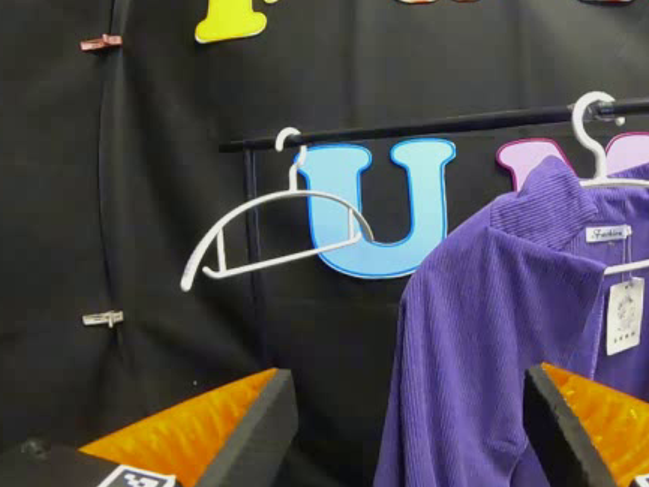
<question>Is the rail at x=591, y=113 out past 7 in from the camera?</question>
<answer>yes</answer>
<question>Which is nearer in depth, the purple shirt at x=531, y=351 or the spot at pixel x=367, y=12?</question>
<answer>Closer: the purple shirt at x=531, y=351</answer>
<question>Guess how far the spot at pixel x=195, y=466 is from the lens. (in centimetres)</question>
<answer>That's 10.0 cm.</answer>
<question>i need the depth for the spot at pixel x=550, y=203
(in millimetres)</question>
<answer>363 mm or so.</answer>
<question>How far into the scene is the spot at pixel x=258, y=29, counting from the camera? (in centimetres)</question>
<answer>Around 96.3 cm.</answer>
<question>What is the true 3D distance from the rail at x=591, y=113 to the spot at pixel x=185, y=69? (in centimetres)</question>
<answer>The distance is about 92.0 cm.</answer>
